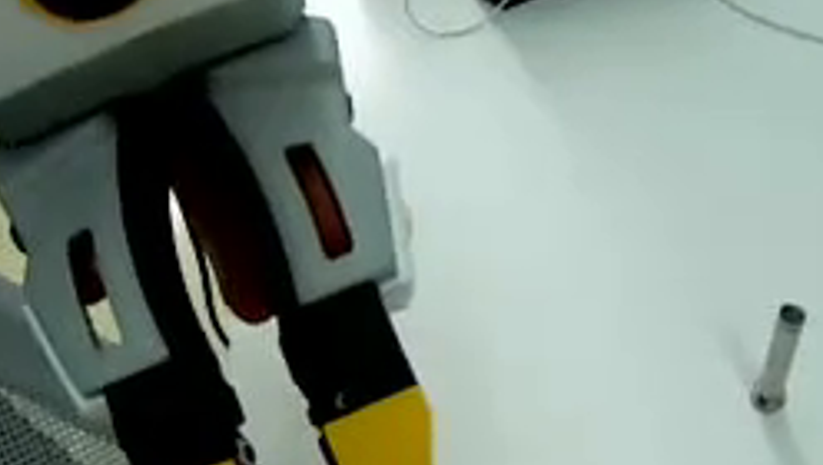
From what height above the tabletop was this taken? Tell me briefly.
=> The camera is at 26.6 cm.
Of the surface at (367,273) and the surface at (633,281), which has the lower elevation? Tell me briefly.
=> The surface at (633,281) is lower.
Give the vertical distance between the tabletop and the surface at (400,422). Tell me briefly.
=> It's 15.8 cm up.
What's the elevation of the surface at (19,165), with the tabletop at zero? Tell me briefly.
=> Its height is 20.6 cm.
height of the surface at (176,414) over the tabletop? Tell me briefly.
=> It's 17.0 cm up.
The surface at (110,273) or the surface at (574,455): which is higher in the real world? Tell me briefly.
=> The surface at (110,273) is higher.
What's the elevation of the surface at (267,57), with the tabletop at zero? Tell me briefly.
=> Its height is 20.1 cm.
